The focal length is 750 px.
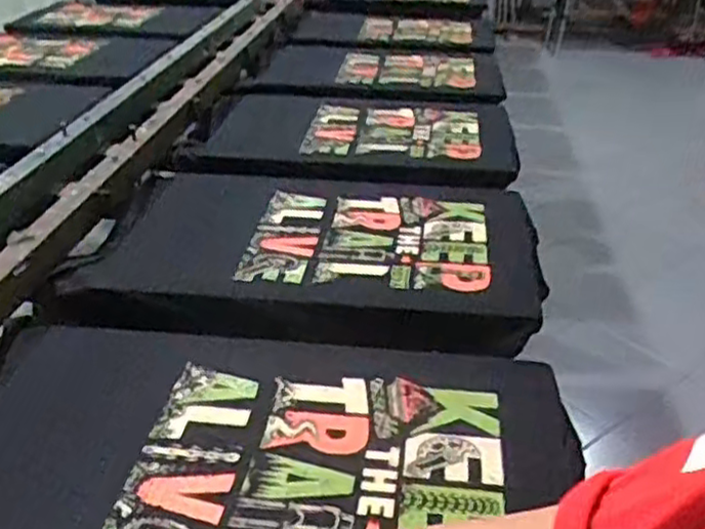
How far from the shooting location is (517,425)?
77.1 centimetres

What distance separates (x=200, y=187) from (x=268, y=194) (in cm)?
16.8

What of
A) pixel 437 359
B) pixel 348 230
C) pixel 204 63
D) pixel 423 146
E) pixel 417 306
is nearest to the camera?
pixel 437 359

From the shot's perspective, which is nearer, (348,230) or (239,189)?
(348,230)

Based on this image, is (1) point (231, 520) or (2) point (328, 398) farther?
(2) point (328, 398)

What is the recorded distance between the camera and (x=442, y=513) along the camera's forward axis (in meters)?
0.670

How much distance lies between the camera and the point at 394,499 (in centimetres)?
68.2

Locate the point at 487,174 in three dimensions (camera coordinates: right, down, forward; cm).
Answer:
(23.5, -15.6, 131.1)

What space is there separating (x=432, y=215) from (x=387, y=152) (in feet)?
0.971

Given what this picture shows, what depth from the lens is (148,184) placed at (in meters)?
1.360

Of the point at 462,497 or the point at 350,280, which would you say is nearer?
the point at 462,497

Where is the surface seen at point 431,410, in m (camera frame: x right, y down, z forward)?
(0.082, 0.152, 0.781)

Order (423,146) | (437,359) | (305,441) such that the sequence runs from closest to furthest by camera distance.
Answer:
(305,441), (437,359), (423,146)

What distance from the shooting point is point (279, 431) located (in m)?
0.755

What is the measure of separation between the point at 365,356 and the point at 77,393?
0.327 meters

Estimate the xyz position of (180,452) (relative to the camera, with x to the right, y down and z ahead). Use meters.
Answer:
(-0.167, 0.183, 0.733)

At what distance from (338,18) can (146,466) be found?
1.761 m

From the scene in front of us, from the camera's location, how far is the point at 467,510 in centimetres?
67.0

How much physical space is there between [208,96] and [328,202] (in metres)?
0.473

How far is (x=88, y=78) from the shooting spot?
5.762 feet

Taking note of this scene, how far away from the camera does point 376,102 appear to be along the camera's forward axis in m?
1.567

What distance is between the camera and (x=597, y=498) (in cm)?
29.7

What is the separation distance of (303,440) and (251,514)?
102mm
